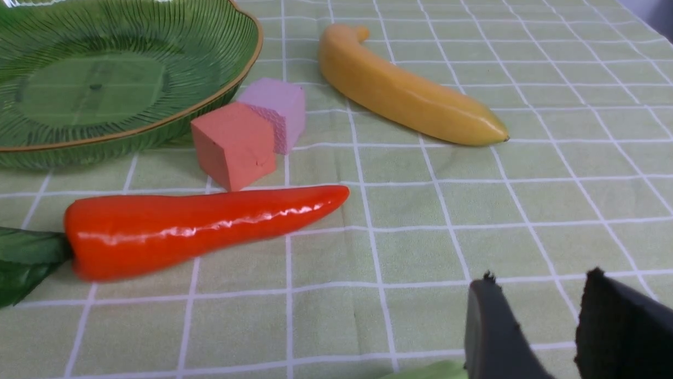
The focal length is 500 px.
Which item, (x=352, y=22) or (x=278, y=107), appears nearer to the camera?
(x=278, y=107)

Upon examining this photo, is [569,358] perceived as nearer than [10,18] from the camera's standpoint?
Yes

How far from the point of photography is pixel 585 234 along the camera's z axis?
279 mm

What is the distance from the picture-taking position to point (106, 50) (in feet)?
1.387

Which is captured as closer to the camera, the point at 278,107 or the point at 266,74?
the point at 278,107

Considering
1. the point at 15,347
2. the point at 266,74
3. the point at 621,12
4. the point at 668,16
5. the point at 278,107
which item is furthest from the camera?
the point at 668,16

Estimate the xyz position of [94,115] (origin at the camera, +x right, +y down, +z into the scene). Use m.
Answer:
(-0.170, -0.052, 0.357)

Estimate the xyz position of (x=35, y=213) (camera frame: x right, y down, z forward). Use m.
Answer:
(-0.171, 0.014, 0.287)

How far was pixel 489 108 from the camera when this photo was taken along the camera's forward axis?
1.210 ft

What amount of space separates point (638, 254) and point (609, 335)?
20.2 centimetres

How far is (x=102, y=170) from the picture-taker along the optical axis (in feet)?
1.030

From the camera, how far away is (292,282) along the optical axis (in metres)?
0.254

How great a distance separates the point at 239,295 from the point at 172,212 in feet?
0.174

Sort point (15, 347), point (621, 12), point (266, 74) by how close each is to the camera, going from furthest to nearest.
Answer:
point (621, 12)
point (266, 74)
point (15, 347)

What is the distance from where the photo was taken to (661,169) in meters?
0.318

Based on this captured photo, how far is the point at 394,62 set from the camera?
1.366ft

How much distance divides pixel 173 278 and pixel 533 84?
0.303 m

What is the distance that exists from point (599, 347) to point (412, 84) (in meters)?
0.260

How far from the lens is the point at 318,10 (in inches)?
19.08

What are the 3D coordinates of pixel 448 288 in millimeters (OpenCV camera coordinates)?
(57, 51, 252)

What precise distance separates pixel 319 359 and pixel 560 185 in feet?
0.613

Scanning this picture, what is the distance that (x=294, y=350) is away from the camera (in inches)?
8.91

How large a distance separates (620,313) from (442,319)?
14.7cm
